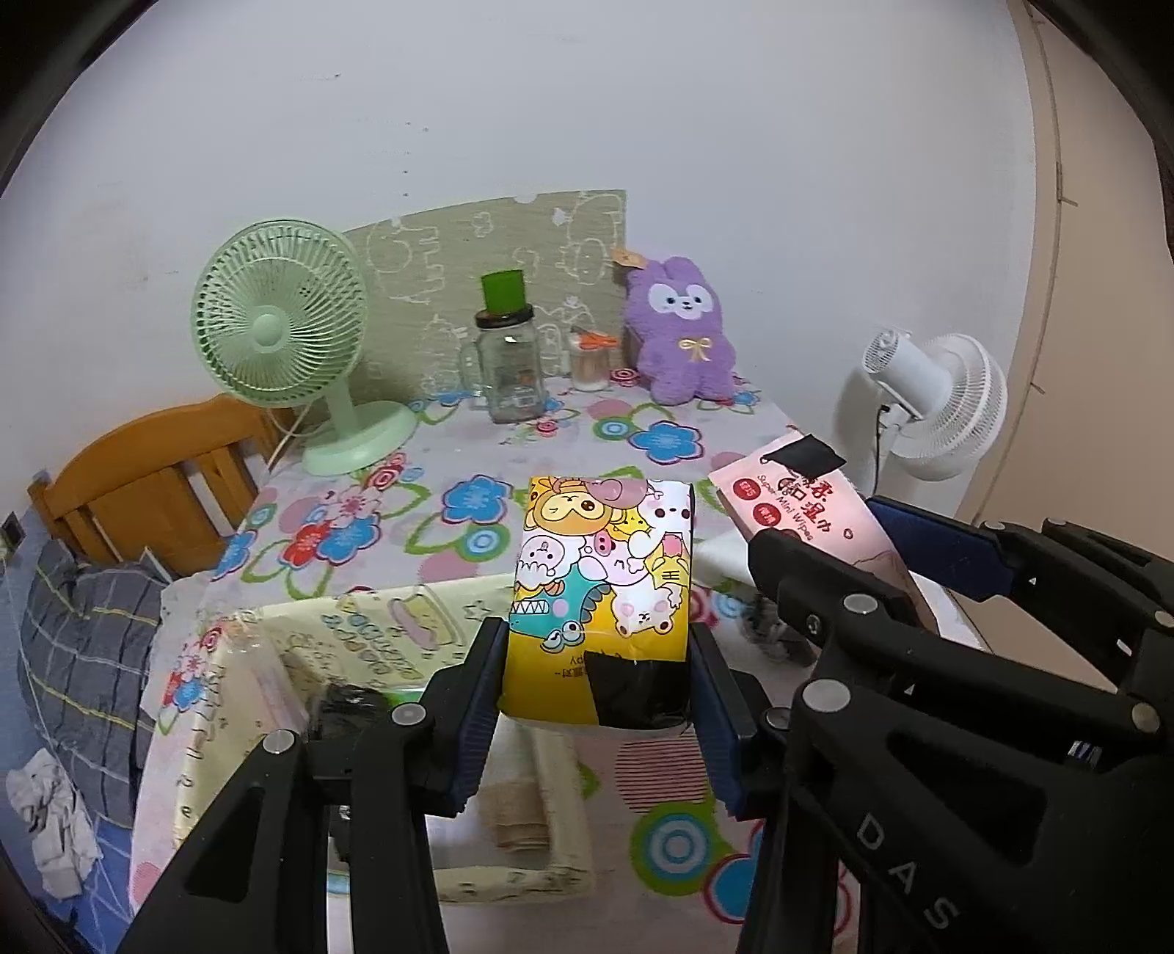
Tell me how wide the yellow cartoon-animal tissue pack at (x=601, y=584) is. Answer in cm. 5 cm
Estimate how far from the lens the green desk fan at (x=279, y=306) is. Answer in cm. 33 cm
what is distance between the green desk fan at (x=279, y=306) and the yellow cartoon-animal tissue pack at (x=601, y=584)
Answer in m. 0.44 m
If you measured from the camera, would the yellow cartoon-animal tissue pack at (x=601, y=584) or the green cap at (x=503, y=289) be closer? the yellow cartoon-animal tissue pack
